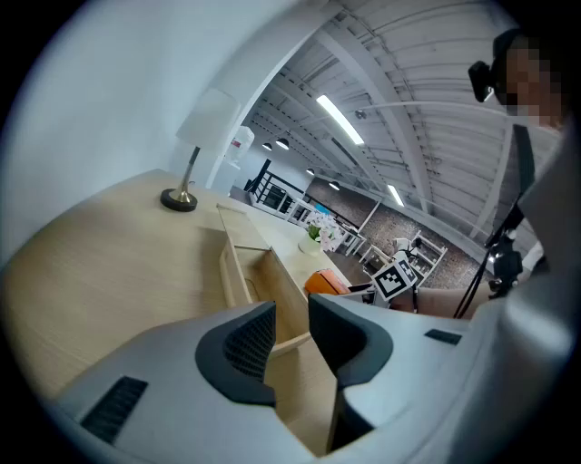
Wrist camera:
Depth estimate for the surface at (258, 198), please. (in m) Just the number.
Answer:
3.16
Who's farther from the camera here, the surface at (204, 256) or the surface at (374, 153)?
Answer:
surface at (374, 153)
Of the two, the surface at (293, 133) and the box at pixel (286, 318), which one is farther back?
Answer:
surface at (293, 133)
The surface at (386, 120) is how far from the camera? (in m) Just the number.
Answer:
1.35
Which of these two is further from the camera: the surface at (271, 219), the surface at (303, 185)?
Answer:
surface at (303, 185)
